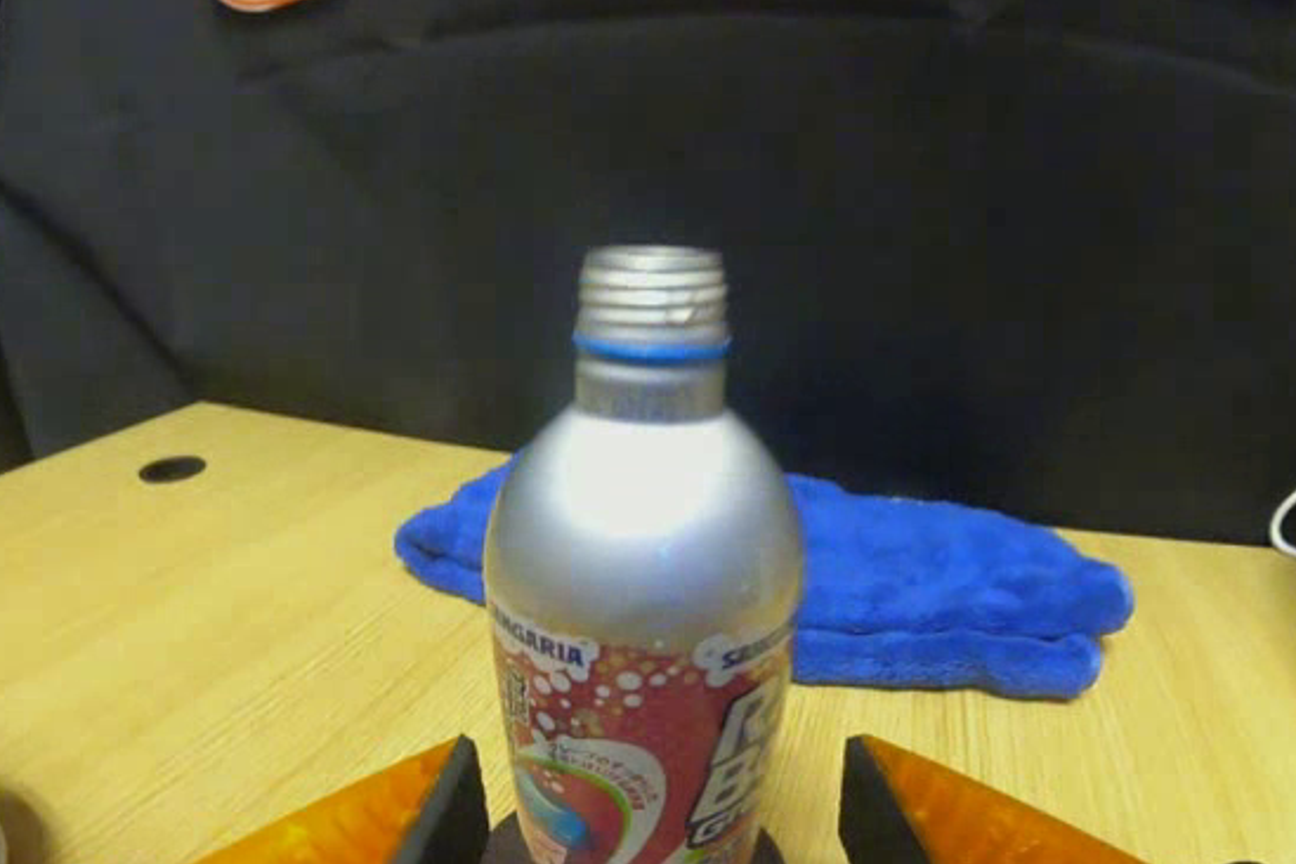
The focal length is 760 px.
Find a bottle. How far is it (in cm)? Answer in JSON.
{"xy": [640, 560], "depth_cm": 11.0}
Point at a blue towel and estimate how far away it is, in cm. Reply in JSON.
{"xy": [902, 631], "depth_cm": 30.1}
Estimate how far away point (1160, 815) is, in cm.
20.0
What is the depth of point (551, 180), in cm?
42.3
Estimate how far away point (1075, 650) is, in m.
0.276
